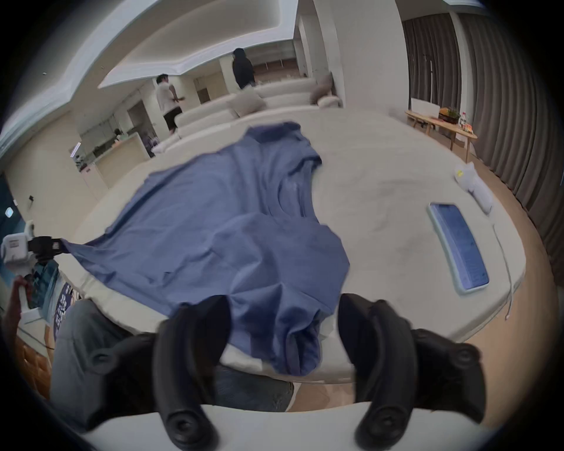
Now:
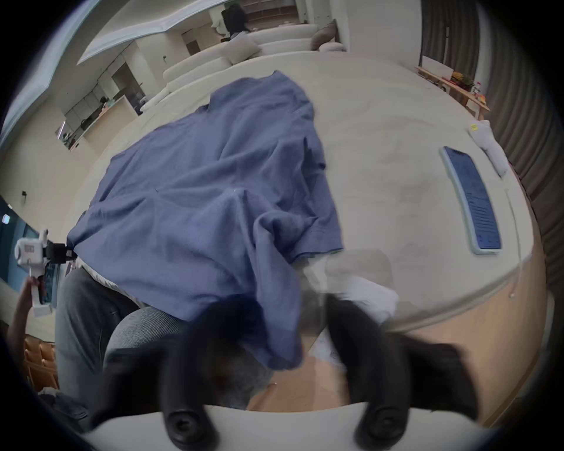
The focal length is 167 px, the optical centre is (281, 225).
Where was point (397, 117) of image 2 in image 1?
[389, 178]
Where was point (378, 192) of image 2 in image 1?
[371, 257]
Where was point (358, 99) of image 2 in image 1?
[355, 163]
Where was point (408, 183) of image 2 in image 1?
[398, 244]
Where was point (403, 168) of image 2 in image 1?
[393, 231]
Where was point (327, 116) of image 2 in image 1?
[328, 185]
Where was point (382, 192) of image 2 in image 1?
[375, 256]
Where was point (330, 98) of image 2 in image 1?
[330, 163]
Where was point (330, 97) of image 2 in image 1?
[330, 163]
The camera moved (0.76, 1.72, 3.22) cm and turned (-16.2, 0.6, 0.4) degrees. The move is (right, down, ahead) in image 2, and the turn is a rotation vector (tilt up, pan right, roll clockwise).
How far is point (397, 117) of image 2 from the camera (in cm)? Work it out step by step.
Same point in image 1: (389, 178)
Lens distortion: too large to triangulate
Estimated depth ≈ 17.7 cm
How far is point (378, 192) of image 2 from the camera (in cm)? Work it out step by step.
Same point in image 1: (371, 257)
Lens distortion: too large to triangulate
Estimated depth ≈ 13.7 cm
